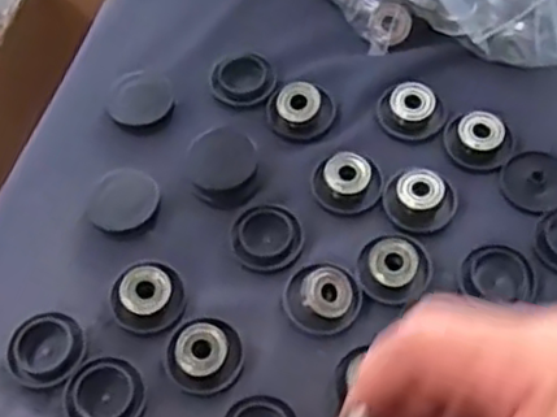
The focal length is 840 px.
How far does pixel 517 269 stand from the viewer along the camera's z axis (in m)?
0.37

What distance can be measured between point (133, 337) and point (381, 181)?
0.437 feet

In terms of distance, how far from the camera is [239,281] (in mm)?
382

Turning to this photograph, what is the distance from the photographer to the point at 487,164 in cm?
40.1

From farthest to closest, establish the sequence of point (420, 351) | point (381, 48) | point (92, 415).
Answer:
point (381, 48)
point (92, 415)
point (420, 351)

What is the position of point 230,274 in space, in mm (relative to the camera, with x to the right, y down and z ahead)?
(-22, 30, 382)

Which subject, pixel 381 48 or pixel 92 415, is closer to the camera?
pixel 92 415

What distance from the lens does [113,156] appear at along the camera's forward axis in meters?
0.42

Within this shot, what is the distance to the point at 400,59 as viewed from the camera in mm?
436

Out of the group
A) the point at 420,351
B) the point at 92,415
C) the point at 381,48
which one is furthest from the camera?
the point at 381,48

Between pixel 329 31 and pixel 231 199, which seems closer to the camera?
pixel 231 199

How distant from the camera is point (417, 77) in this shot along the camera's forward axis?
1.416 ft

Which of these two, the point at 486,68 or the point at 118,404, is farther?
the point at 486,68

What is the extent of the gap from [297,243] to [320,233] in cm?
1.2

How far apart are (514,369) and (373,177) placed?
184mm

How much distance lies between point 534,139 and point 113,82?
214mm

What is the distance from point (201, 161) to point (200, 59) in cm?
6.9

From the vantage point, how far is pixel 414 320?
24.4 centimetres

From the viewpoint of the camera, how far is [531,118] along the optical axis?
1.344ft

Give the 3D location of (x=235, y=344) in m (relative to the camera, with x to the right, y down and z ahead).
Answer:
(-0.018, 0.058, 0.360)

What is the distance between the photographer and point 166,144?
419 millimetres

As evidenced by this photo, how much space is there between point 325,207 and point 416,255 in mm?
51

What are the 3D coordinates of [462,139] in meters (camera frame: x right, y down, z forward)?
(0.088, -0.033, 0.401)
